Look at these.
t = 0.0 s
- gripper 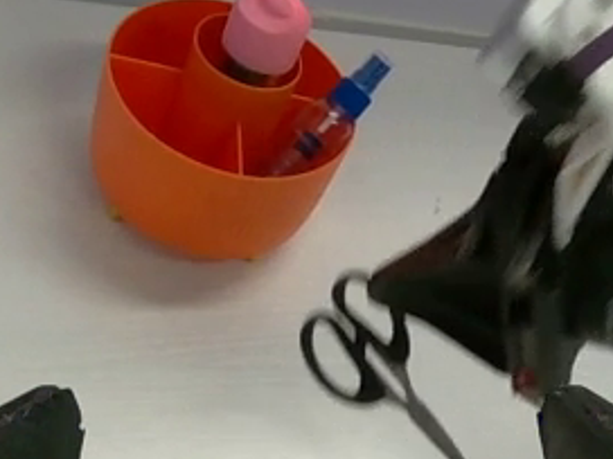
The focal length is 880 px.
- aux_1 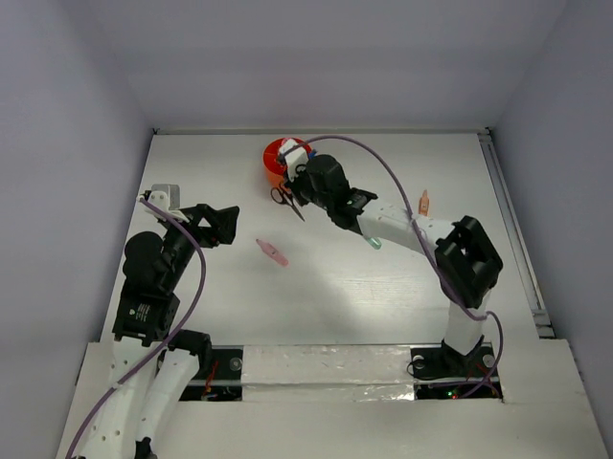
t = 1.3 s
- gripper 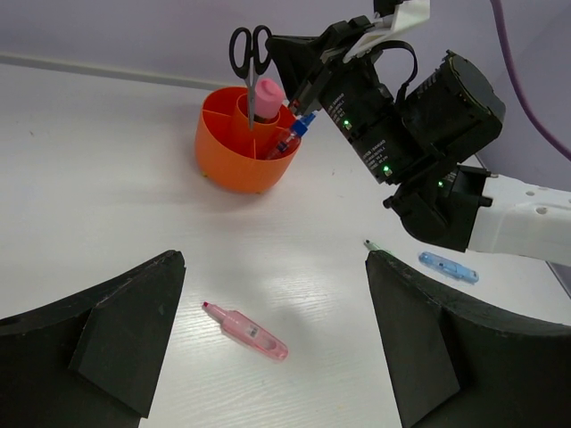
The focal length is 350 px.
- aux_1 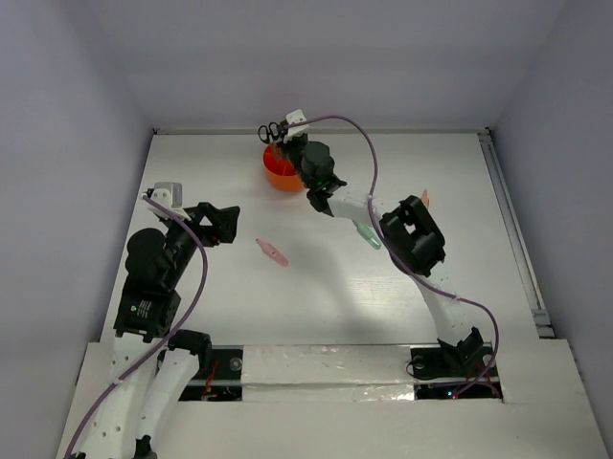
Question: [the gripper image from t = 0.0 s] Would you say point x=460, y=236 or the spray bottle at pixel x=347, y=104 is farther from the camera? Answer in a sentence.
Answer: The spray bottle at pixel x=347, y=104 is further away.

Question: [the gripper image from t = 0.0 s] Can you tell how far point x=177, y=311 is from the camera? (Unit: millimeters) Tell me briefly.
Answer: Around 514 millimetres.

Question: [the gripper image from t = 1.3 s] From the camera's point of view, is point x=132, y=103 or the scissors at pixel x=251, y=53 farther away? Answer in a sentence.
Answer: Point x=132, y=103 is deeper.

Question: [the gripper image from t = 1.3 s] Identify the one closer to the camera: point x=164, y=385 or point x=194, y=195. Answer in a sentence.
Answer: Point x=164, y=385 is nearer.

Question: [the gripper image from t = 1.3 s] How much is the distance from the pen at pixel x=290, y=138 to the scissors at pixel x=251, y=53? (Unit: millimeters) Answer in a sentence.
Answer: It comes to 134 millimetres.

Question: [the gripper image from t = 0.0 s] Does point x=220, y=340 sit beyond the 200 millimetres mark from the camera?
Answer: Yes

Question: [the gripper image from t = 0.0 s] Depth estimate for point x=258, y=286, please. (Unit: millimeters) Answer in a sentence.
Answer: Its depth is about 546 millimetres.

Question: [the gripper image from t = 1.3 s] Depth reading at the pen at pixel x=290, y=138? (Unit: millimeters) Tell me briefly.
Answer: Maybe 491 millimetres.

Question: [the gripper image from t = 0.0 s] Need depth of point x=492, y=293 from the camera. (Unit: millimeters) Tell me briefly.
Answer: 331 millimetres, roughly.

